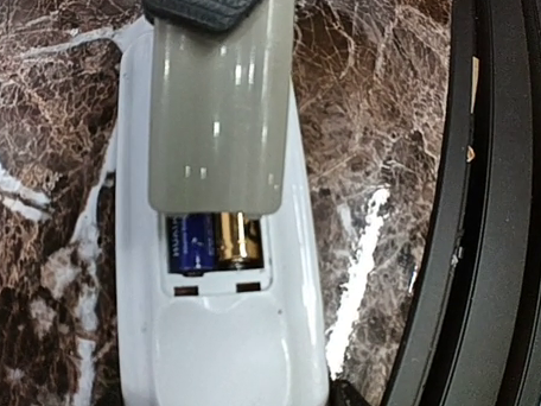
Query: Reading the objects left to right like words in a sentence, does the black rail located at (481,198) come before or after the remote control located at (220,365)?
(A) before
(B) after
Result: B
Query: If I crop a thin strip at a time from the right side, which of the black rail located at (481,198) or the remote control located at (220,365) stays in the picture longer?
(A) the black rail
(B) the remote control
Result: B
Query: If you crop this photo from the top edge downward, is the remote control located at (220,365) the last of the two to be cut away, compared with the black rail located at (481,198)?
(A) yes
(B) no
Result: A
